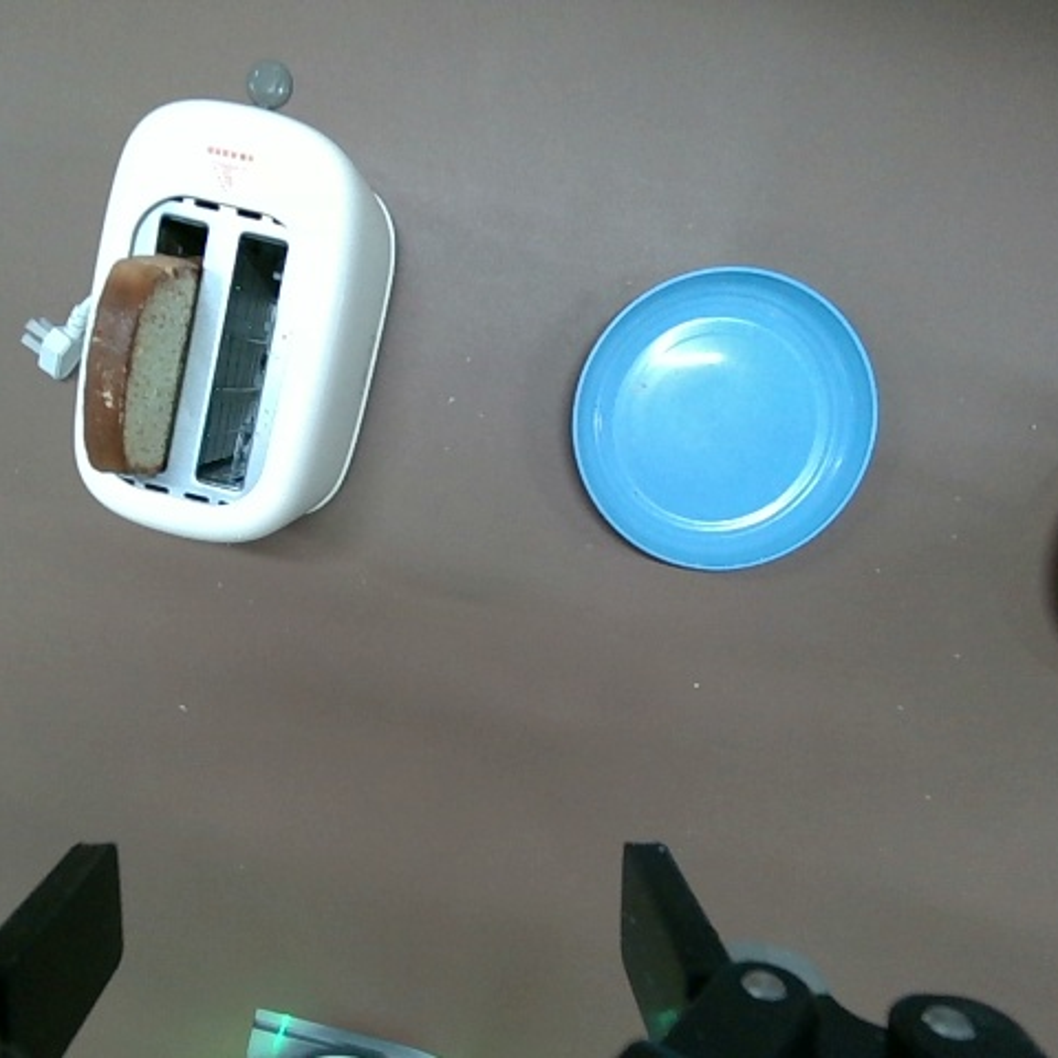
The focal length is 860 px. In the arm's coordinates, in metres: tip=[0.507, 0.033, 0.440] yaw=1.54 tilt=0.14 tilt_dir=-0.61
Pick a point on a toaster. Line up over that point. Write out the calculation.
Toaster: pixel (232, 186)
Spot straight below the gripper: (461, 499)
Offset right in the image ≈ -0.105 m
Offset up in the image ≈ 0.182 m
Image right, in the arm's axes = (cos(yaw), sin(yaw)) = (cos(1.54), sin(1.54)) = (0.031, 1.000)
Image up, in the arm's axes = (-sin(yaw), cos(yaw)) = (-1.000, 0.031)
Move = offset right × image right + offset up × image up = -0.105 × (0.031, 1.000) + 0.182 × (-1.000, 0.031) = (-0.185, -0.099) m
New position = tip + move = (0.507, 0.033) + (-0.185, -0.099) = (0.322, -0.066) m
Distance to move = √((-0.185)² + (-0.099)²) = 0.210 m
Lined up before moving (within 0.02 m)? 0.210 ≥ 0.02, so no
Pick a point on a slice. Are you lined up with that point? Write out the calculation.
Slice: pixel (139, 342)
Spot straight below the gripper: (461, 499)
Offset right in the image ≈ -0.134 m
Offset up in the image ≈ 0.106 m
Image right, in the arm's axes = (cos(yaw), sin(yaw)) = (cos(1.54), sin(1.54)) = (0.031, 1.000)
Image up, in the arm's axes = (-sin(yaw), cos(yaw)) = (-1.000, 0.031)
Move = offset right × image right + offset up × image up = -0.134 × (0.031, 1.000) + 0.106 × (-1.000, 0.031) = (-0.110, -0.131) m
New position = tip + move = (0.507, 0.033) + (-0.110, -0.131) = (0.397, -0.098) m
Distance to move = √((-0.110)² + (-0.131)²) = 0.171 m
Lined up (within 0.02 m)? 0.171 ≥ 0.02, so no
